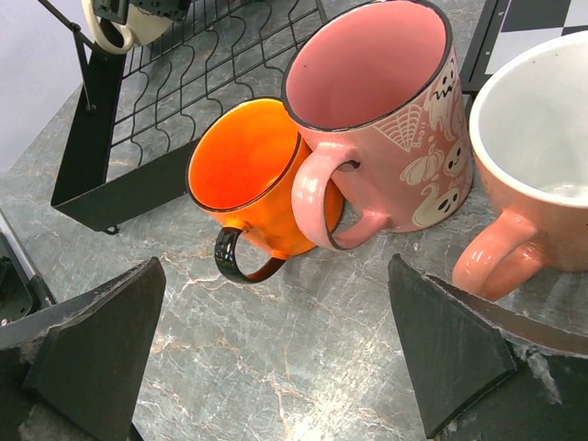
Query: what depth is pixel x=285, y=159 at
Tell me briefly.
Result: The z-distance from the camera to pixel x=285, y=159 is 0.313 m.
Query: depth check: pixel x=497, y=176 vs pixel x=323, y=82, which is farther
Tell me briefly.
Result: Measured from the camera, the farther of pixel x=497, y=176 and pixel x=323, y=82 is pixel x=323, y=82.
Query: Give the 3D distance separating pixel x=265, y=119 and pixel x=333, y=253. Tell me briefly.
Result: Measured in 3D, the distance from pixel x=265, y=119 to pixel x=333, y=253 is 0.108 m.
